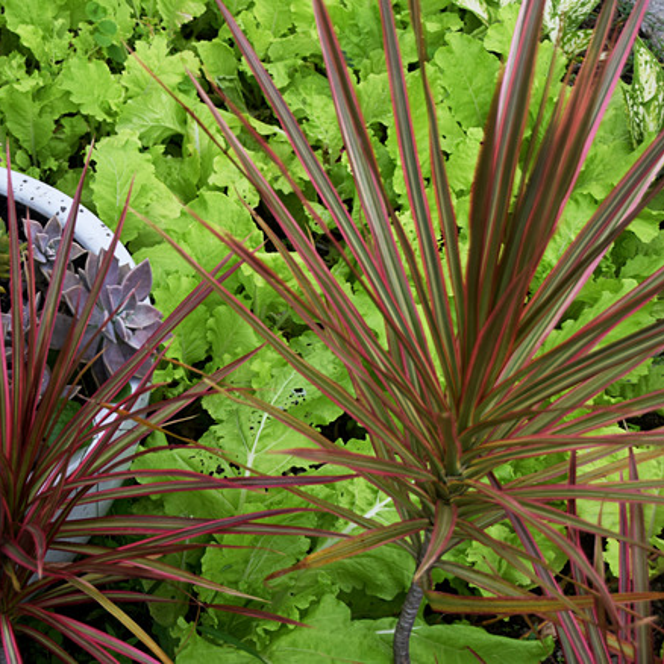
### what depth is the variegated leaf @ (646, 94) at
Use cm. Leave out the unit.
118.1

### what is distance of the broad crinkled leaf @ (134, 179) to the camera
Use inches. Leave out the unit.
40.3

